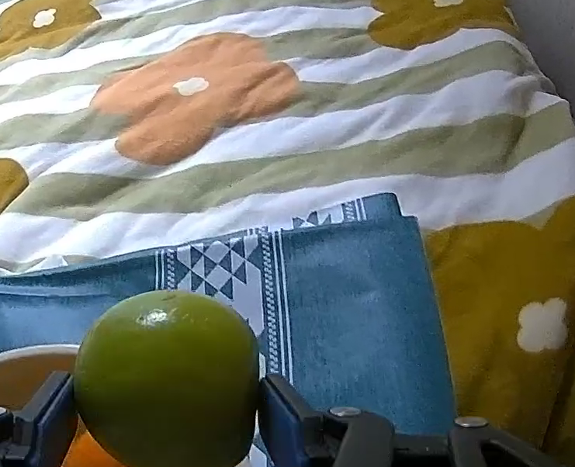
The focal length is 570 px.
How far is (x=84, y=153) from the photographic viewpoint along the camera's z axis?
0.718 m

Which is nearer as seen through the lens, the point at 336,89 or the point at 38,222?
the point at 38,222

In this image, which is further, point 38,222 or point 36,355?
point 38,222

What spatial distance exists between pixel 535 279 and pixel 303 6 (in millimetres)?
612

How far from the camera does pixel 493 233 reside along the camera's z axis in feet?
1.764

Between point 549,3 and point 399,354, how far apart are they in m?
0.912

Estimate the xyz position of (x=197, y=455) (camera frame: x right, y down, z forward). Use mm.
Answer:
(-19, 51, 125)

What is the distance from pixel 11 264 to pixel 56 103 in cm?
32.0

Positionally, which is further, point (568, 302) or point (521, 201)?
point (521, 201)

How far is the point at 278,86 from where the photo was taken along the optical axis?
0.766 metres

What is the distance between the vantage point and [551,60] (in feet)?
3.163

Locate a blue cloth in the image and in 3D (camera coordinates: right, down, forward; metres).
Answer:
[349, 298], at (0.031, 0.031, 0.285)

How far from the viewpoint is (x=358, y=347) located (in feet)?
0.872

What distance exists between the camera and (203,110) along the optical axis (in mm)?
747

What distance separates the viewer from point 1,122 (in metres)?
0.792

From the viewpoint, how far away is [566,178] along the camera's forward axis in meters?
0.541

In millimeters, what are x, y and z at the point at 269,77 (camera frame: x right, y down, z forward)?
(-20, -213, 779)

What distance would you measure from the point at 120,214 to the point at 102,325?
21.50 inches
